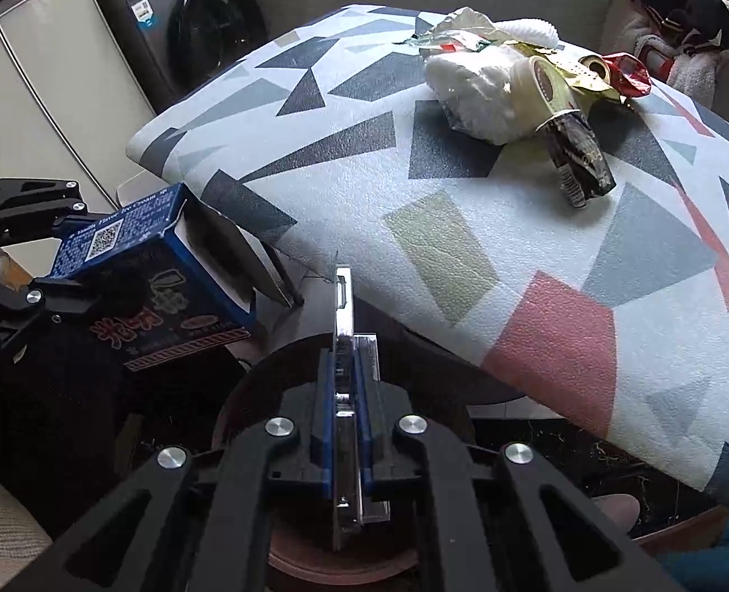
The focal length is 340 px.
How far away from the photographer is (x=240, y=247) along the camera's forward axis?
0.147 metres

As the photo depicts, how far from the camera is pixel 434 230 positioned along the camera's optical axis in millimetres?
212

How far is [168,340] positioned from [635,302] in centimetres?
26.6

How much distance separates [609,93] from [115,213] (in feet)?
1.193

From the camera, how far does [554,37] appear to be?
31.9 centimetres

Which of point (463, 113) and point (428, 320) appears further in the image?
point (463, 113)

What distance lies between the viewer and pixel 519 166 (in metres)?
0.233

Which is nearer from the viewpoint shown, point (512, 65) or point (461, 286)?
point (461, 286)

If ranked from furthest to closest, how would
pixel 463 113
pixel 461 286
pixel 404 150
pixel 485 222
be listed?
pixel 404 150
pixel 463 113
pixel 485 222
pixel 461 286

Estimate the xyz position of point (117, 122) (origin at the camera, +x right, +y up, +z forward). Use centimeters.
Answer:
(-57.2, 39.9, 57.1)

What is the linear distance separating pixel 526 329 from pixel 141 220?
192 mm

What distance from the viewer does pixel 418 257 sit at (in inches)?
8.00

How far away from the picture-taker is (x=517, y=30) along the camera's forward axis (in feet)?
1.001

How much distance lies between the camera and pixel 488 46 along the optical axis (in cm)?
22.5

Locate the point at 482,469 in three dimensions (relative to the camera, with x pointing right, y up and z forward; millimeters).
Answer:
(29, -43, 73)

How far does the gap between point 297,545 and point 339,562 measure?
51 millimetres

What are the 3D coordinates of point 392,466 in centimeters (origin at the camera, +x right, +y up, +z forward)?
(0.7, -4.0, 7.4)

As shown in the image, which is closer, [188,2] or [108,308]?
[108,308]

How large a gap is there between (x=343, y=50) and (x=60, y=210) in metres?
0.443

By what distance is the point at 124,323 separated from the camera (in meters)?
0.133

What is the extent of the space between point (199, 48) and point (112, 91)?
1.093 feet

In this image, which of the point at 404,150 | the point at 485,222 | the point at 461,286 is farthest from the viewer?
the point at 404,150

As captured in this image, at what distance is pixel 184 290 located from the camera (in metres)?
0.127
